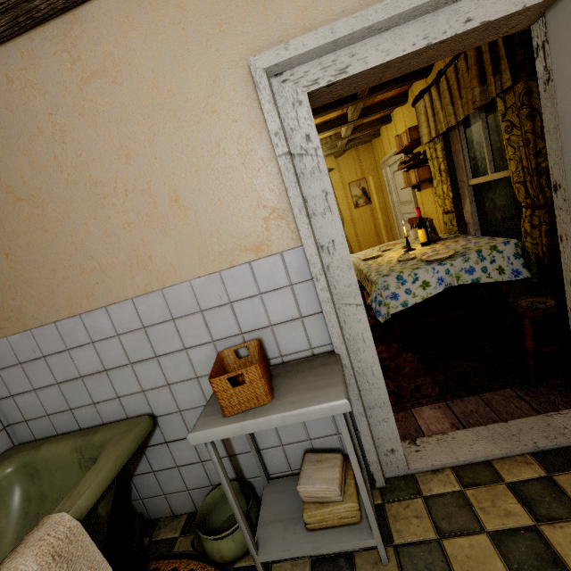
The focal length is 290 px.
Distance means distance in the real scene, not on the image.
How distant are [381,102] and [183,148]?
3.98 m

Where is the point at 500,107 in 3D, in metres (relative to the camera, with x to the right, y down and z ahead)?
(1.69, -1.40, 2.24)

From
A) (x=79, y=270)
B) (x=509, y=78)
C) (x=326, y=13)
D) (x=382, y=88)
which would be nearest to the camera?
(x=326, y=13)

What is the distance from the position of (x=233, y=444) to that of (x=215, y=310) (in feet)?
2.83

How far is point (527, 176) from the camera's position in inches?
87.5

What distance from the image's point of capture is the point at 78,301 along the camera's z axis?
1.63m

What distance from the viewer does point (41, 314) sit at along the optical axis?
1.67 meters

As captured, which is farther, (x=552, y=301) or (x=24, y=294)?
(x=552, y=301)

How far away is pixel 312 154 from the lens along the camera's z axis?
1350mm

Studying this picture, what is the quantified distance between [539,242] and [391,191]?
4.28 meters

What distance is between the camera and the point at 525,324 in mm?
1958

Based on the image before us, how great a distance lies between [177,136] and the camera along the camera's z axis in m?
1.39

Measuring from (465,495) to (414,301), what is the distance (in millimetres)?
1489

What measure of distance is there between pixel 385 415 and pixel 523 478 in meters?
0.72

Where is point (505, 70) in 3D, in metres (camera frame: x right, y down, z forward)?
(1.58, -1.55, 2.05)

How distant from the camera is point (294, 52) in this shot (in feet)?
4.00

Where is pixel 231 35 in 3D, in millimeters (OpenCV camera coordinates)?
(-241, -1119, 1276)

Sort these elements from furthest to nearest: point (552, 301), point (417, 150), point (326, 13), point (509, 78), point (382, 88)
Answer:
point (417, 150) > point (382, 88) > point (509, 78) > point (552, 301) > point (326, 13)

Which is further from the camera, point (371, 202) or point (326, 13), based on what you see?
point (371, 202)

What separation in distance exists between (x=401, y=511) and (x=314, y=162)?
184cm

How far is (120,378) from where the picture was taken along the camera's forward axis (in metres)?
1.71

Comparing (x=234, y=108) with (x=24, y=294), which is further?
(x=24, y=294)

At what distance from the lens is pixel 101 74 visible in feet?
4.46
